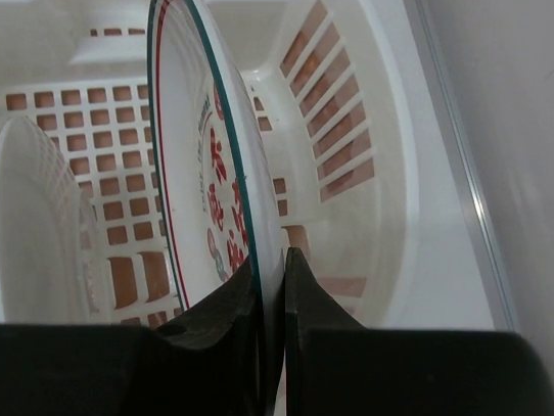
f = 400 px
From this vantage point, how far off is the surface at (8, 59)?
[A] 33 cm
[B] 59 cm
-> [A]
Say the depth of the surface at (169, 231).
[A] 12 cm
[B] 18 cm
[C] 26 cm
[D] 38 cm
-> [C]
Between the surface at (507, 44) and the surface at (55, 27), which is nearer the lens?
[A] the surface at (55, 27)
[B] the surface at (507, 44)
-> [A]
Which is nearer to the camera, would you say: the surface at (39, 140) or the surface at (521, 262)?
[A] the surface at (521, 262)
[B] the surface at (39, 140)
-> [B]
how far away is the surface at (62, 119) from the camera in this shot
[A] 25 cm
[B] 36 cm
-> [B]
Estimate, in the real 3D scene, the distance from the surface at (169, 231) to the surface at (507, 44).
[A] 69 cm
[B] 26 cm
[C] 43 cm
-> [C]
